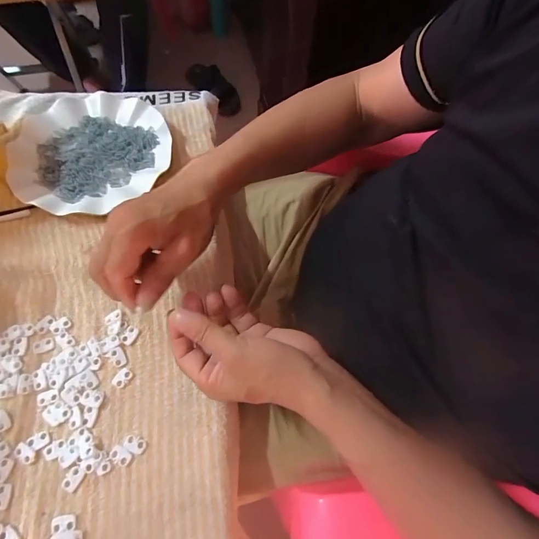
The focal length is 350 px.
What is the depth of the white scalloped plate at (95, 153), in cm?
43.0
